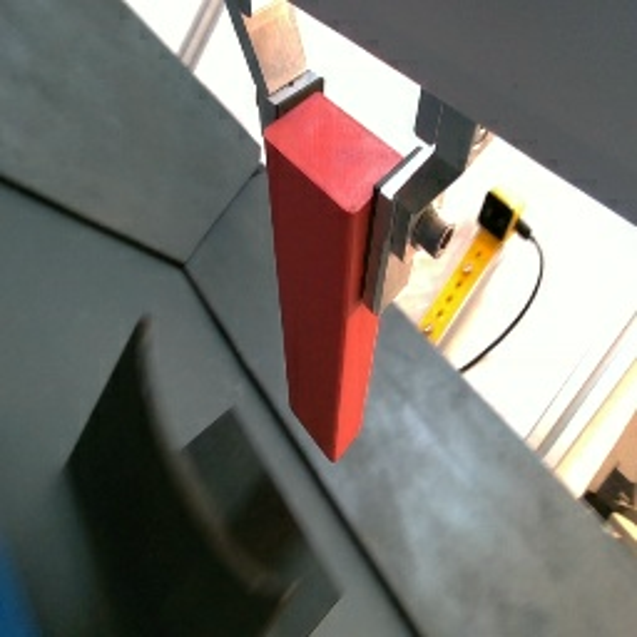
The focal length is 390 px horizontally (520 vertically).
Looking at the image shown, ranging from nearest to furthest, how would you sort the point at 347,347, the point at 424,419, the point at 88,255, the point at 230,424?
1. the point at 347,347
2. the point at 230,424
3. the point at 88,255
4. the point at 424,419

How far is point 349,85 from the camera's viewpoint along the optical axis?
74.4 cm

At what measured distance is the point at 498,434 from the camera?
0.418m

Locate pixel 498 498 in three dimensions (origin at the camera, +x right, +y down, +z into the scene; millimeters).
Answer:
(184, 131, 379)

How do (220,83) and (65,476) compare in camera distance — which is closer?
(65,476)

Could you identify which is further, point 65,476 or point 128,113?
point 128,113

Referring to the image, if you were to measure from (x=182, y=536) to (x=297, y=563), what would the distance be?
0.097 metres

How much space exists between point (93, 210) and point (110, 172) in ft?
0.131

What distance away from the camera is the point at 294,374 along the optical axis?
7.81 inches

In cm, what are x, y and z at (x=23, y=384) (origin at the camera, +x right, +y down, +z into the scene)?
(-16.3, 2.7, 21.8)

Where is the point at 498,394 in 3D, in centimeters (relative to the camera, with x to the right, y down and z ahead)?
(25.5, 7.4, 52.6)

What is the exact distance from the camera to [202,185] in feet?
1.791

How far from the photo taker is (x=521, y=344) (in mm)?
521

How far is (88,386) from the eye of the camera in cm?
25.2

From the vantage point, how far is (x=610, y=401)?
17.47 inches

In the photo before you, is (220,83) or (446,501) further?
(220,83)

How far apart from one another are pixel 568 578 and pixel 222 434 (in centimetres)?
32.2

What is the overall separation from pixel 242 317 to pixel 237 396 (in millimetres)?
104

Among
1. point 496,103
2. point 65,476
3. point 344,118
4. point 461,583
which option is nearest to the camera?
point 496,103

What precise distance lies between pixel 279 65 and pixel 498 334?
500mm

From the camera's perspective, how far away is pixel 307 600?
0.222 metres

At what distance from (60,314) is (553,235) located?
1.861 feet

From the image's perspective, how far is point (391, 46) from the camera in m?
0.078
